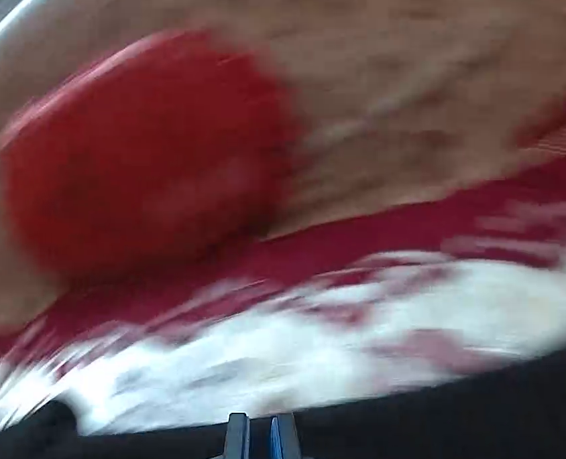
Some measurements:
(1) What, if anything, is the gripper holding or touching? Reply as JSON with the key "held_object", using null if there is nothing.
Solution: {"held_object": null}
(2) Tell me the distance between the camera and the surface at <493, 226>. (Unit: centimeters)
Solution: 23.9 cm
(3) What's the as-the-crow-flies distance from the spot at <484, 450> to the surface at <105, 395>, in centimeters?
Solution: 23.8 cm
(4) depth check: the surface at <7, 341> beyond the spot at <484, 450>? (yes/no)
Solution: yes
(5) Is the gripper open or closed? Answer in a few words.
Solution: Slightly open
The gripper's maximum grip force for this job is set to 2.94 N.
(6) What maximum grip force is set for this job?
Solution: The maximum grip force is set to 2.94 N.
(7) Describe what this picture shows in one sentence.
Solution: A blurry, tilted close-up shows a rounded red object against a brown surface, with dark red and white patterned material below it and a black area along the bottom edge.
